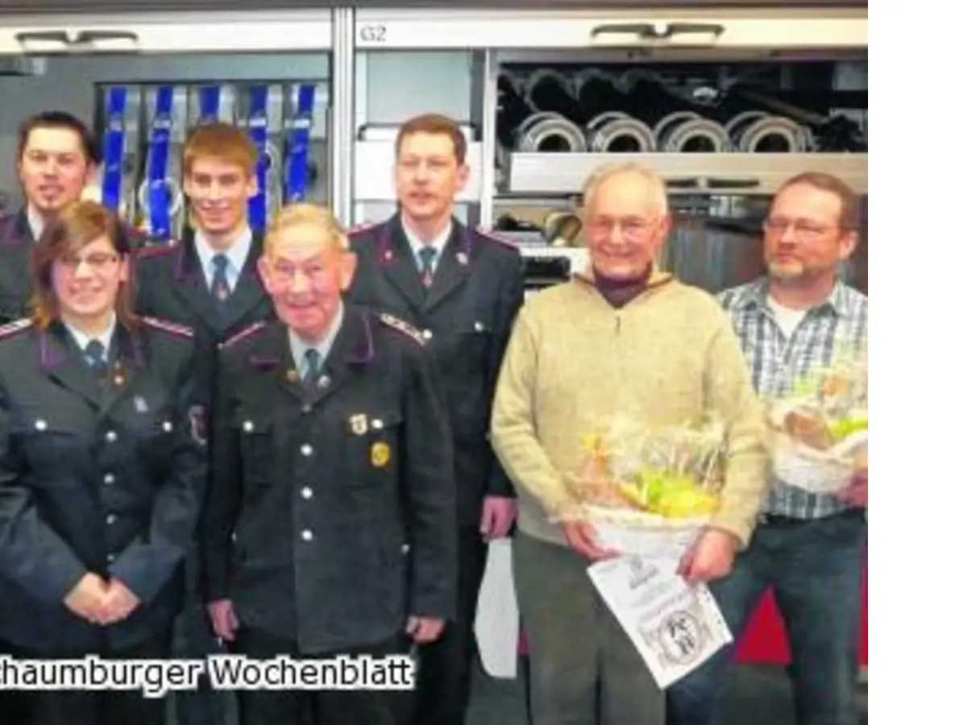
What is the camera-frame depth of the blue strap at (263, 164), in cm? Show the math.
Edge pixels: (256, 85), (260, 229)
True size across the line of sight ≈ 25.6 cm
Size in pixels = √((260 - 256)² + (229 - 85)²) = 144 px
Focal length ≈ 1200 px
Distance from the camera = focal length · true size / size in pixels = 1200 · 25.6 / 144 = 213.3 cm
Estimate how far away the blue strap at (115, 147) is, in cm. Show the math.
Edge pixels: (115, 86), (110, 208)
True size across the line of sight ≈ 22.1 cm
Size in pixels = √((115 - 110)² + (208 - 86)²) = 122 px
Distance from the camera = focal length · true size / size in pixels = 1200 · 22.1 / 122 = 217.4 cm
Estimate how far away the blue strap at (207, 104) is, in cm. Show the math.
Edge pixels: (209, 84), (208, 122)
True size across the line of sight ≈ 6.9 cm
Size in pixels = √((209 - 208)² + (122 - 84)²) = 38 px
Distance from the camera = focal length · true size / size in pixels = 1200 · 6.9 / 38 = 217.9 cm
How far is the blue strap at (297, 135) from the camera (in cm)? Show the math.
Edge pixels: (302, 83), (295, 202)
True size across the line of sight ≈ 21.3 cm
Size in pixels = √((302 - 295)² + (202 - 83)²) = 119 px
Distance from the camera = focal length · true size / size in pixels = 1200 · 21.3 / 119 = 214.8 cm
